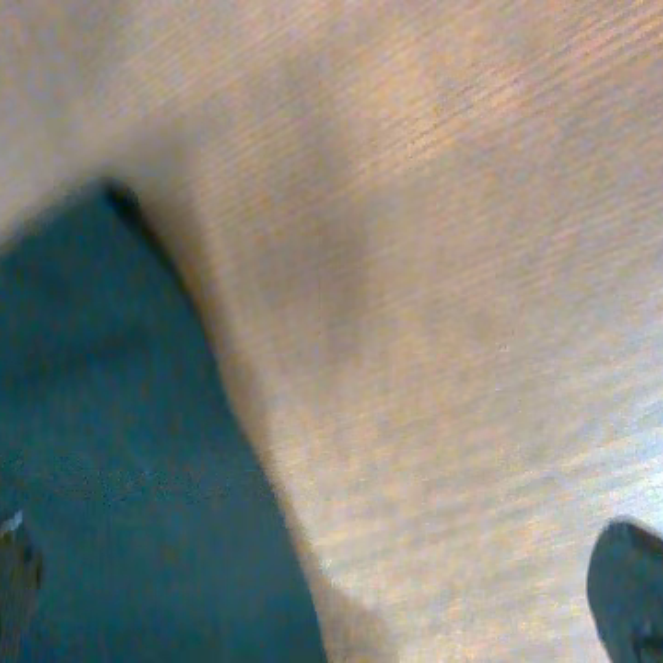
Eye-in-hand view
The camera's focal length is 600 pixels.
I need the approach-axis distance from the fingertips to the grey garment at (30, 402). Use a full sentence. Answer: Along the tool axis, the grey garment at (30, 402) sits beyond the tool tip by 10.6 cm.
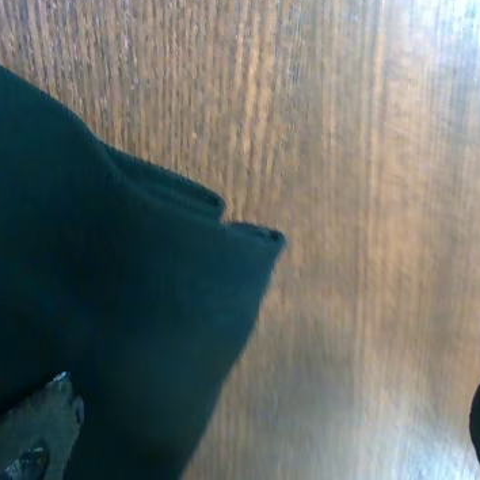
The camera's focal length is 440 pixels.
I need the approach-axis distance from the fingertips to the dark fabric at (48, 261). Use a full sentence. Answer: Along the tool axis, the dark fabric at (48, 261) sits beyond the tool tip by 5.1 cm.
